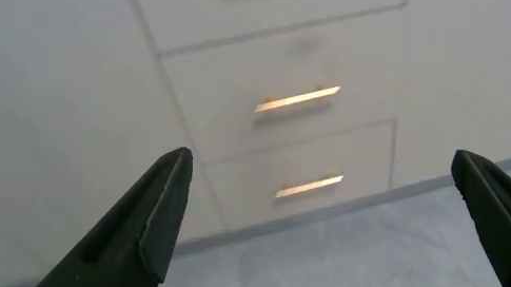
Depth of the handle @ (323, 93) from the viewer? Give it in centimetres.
About 64.9 cm.
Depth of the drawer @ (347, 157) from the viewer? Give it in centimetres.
About 78.7 cm.
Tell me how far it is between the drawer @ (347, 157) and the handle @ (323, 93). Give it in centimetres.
About 19.2 cm.
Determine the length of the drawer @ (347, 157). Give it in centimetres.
About 41.0 cm.
